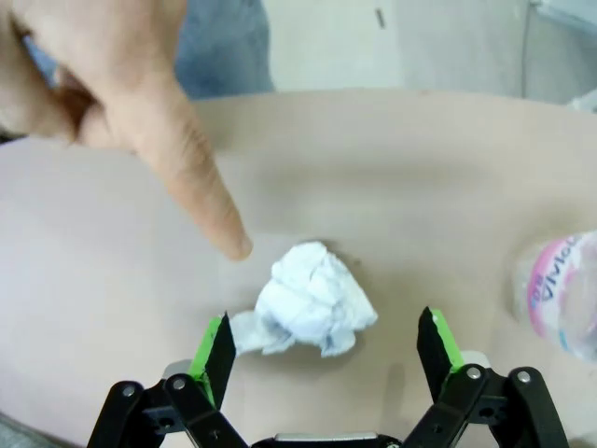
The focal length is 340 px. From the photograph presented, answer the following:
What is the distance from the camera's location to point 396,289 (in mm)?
175

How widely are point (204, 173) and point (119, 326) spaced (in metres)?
0.143

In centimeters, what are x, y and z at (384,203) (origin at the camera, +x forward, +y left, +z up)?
(17.5, -4.6, 1.6)

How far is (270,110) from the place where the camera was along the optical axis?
0.183 metres

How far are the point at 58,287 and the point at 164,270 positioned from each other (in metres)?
0.096

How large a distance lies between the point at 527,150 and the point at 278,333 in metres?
0.173

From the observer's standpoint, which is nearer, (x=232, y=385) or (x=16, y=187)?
(x=232, y=385)

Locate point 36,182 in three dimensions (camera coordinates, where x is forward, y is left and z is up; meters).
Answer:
(0.206, 0.197, 0.038)

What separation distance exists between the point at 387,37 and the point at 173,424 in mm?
1223

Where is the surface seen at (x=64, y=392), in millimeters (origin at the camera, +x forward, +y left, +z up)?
(204, 181, -125)

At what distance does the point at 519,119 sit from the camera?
165 mm

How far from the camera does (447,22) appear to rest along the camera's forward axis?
0.984 metres

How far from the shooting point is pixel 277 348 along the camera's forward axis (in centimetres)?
16.8

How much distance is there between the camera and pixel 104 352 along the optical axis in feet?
0.647

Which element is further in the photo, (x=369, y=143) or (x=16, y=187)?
(x=16, y=187)

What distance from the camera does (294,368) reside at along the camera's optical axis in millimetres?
181

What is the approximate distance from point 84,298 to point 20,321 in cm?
8.9

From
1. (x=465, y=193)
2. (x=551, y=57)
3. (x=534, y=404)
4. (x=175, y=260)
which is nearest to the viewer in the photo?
(x=534, y=404)

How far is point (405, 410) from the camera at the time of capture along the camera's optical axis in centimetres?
17.3

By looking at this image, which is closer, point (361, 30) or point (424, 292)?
point (424, 292)

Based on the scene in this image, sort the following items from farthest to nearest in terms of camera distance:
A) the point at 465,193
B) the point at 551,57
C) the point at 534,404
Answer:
the point at 551,57
the point at 465,193
the point at 534,404

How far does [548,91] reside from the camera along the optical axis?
938 mm

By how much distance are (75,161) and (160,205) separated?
0.082 meters
